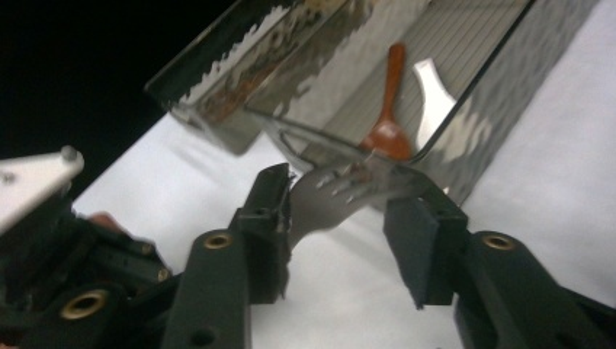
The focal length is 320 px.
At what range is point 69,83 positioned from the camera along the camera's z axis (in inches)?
18.15

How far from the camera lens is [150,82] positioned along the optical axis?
392 mm

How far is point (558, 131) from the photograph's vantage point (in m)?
0.195

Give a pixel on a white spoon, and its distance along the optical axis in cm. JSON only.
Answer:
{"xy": [436, 87], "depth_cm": 24.4}

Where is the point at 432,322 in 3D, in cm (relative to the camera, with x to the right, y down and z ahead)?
(6.6, 7.8, 16.5)

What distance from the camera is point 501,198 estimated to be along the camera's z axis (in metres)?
0.187

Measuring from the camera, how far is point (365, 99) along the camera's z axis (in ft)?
0.980

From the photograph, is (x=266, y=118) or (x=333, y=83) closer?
(x=266, y=118)

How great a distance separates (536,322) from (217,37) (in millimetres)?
466

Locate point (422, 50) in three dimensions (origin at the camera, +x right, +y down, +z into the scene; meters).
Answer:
(0.111, -0.120, 0.304)

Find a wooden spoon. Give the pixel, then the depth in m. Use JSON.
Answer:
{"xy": [388, 130], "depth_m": 0.233}

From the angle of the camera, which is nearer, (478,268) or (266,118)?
(478,268)

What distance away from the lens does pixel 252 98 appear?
9.52 inches

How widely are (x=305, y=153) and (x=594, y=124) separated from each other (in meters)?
0.182

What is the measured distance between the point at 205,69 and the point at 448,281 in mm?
433

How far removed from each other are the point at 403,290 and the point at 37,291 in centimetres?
19.3

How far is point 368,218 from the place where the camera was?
8.69 inches

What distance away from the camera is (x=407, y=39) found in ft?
1.064

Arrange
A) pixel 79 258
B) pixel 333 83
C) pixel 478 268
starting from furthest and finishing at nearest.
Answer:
pixel 333 83, pixel 79 258, pixel 478 268
